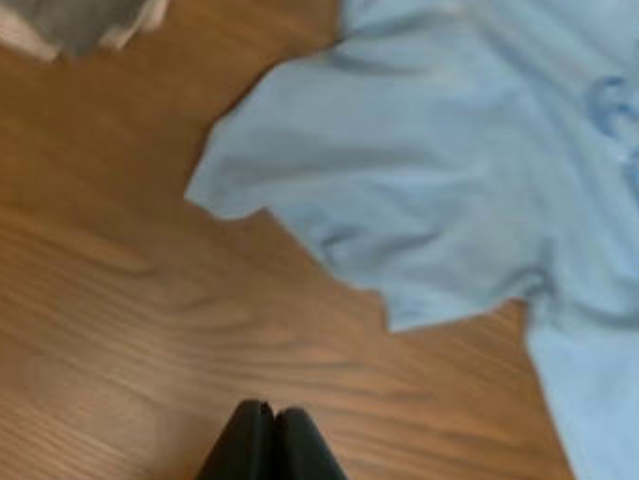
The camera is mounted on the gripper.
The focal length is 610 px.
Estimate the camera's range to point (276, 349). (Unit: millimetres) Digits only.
371

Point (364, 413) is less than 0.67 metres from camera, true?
Yes.

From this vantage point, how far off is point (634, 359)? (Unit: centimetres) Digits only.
37.3

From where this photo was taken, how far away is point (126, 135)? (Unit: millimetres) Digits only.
343

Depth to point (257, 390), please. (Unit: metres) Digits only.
0.377

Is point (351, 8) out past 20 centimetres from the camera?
Yes.

